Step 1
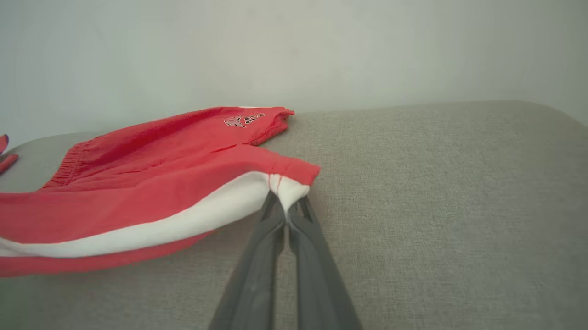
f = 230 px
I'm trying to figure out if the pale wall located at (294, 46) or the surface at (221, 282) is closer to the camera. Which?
The surface at (221, 282), by the look of it.
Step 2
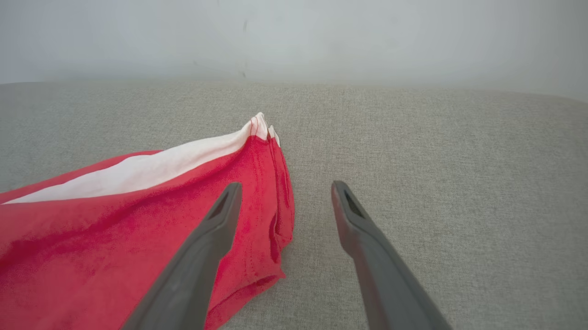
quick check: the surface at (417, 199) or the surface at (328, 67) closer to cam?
The closer one is the surface at (417, 199).
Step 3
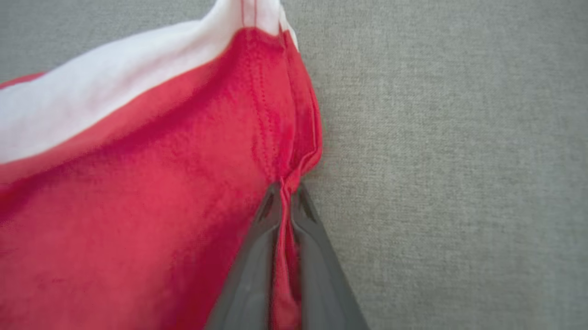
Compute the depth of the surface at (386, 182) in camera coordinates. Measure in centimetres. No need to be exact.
Roughly 9cm.
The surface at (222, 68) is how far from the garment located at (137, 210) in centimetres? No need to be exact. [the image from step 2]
I get 35cm.
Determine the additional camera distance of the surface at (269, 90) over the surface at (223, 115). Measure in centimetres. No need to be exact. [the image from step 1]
Around 13cm deeper.
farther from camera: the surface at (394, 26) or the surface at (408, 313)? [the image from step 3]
It's the surface at (394, 26).
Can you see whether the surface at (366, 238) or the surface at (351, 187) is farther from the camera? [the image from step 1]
The surface at (351, 187) is the more distant one.
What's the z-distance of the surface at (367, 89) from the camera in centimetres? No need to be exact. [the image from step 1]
It's roughly 45cm from the lens.
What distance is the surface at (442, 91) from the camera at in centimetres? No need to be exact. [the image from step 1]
43cm or so.
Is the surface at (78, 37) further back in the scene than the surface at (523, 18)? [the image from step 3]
yep
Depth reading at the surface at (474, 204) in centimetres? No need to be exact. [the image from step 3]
It's about 9cm away.
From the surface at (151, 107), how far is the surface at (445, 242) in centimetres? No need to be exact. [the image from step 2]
I get 34cm.
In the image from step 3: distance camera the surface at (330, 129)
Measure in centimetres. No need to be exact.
Depth: 10cm.
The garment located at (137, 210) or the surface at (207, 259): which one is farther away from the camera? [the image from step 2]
My answer is the garment located at (137, 210).
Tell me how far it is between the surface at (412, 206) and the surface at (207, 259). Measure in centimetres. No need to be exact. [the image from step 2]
Estimated: 16cm.
